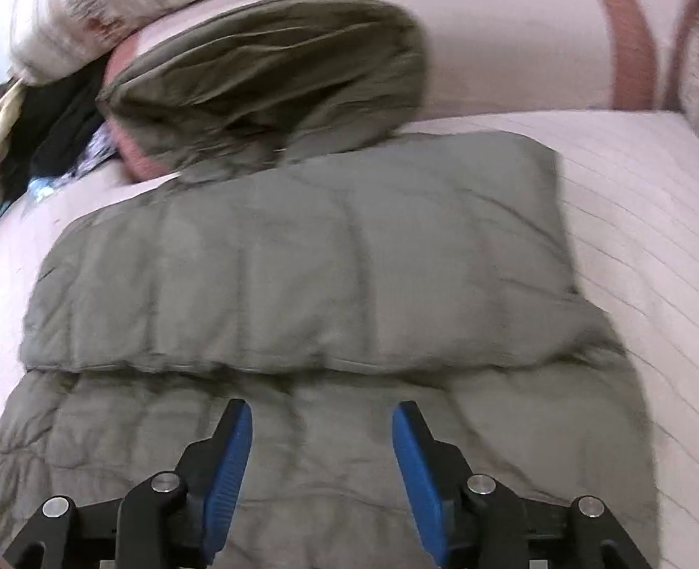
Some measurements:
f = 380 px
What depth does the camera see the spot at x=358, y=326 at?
approximately 20.3 centimeters
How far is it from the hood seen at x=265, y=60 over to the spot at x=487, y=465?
approximately 31.5 centimeters
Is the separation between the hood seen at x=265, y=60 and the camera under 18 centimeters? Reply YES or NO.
NO
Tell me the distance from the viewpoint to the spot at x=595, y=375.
approximately 17.3 centimeters
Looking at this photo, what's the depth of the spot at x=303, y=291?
approximately 21.8 centimeters
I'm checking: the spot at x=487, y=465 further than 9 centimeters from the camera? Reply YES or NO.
YES
